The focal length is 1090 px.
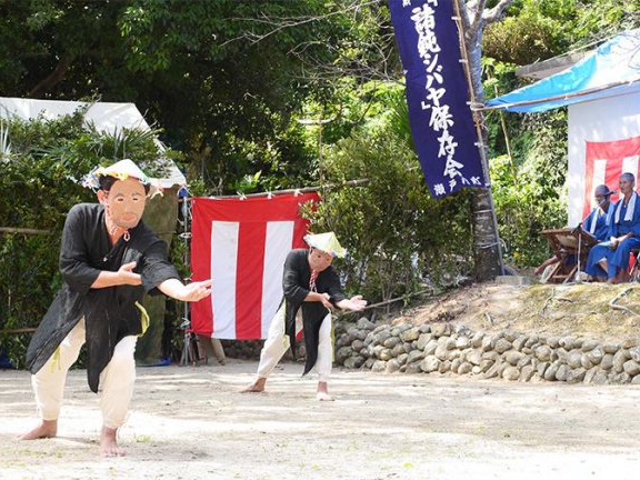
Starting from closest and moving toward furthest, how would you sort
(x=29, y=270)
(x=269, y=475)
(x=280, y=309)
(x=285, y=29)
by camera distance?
(x=269, y=475), (x=280, y=309), (x=29, y=270), (x=285, y=29)

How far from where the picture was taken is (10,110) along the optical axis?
14.1m

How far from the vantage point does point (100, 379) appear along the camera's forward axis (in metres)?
6.29

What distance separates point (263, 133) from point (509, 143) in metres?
5.87

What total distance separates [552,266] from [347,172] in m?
2.90

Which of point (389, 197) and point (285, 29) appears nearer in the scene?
point (389, 197)

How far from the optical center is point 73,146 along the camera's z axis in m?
12.5

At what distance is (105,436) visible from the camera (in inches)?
235

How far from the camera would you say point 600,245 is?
12890mm

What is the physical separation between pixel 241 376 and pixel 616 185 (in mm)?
5907

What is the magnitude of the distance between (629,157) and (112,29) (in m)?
7.95

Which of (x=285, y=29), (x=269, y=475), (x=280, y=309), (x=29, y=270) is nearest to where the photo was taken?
(x=269, y=475)

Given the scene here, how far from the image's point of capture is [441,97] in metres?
13.0

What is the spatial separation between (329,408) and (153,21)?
335 inches

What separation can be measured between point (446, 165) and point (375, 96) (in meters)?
10.9

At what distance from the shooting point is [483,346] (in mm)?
11590

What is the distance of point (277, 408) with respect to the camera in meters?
8.61

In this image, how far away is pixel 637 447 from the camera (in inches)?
260

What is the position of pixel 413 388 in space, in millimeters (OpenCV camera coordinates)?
(908, 1434, 10525)

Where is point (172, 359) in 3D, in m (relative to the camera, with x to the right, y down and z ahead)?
(-1.84, 1.49, 13.57)

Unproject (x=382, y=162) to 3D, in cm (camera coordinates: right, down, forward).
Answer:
(76, -94, 1325)

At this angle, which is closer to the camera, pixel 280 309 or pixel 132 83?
pixel 280 309

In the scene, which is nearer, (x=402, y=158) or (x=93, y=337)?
(x=93, y=337)
